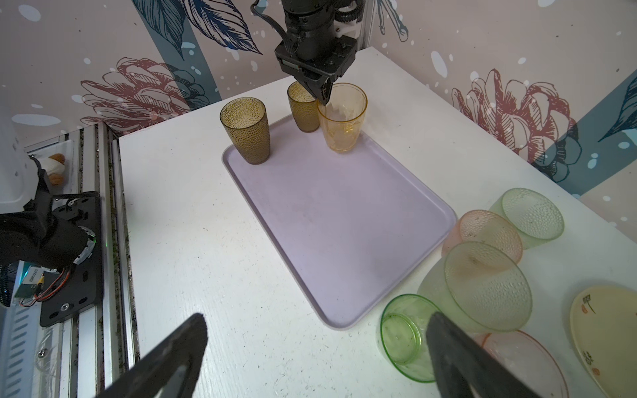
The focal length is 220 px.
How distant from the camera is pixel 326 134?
40.7 cm

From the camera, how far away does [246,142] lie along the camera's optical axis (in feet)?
1.249

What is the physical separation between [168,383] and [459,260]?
0.252 m

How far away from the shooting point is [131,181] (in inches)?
17.08

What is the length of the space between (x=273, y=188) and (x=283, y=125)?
16.1 cm

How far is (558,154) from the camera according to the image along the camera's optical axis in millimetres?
403

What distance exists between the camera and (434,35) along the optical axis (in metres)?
0.518

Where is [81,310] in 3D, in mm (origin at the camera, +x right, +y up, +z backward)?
(-332, -153, -313)

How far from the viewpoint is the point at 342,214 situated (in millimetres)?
384

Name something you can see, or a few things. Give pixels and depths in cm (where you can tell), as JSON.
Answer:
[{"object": "lilac tray", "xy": [330, 221], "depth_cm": 37.8}, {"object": "green glass", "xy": [406, 337]}, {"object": "amber glass", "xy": [342, 116]}]

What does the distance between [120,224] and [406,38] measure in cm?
75.2

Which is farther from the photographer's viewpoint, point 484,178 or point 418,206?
point 484,178

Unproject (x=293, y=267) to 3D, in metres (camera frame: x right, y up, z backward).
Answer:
(-0.037, -0.102, -0.338)

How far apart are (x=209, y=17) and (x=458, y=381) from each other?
26.18 inches

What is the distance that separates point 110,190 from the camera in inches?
17.28

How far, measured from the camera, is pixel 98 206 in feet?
1.307

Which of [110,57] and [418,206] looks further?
[110,57]

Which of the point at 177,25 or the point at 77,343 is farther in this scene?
the point at 177,25
